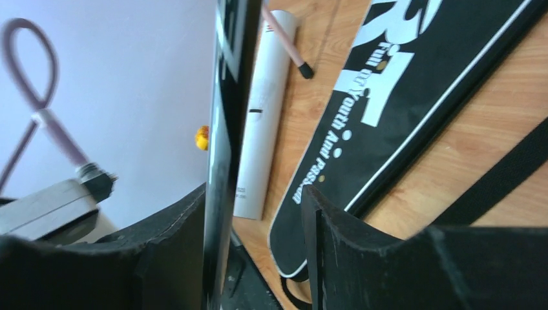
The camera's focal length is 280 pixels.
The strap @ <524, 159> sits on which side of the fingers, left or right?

right

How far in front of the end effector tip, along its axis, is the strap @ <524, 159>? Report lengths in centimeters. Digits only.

3.6

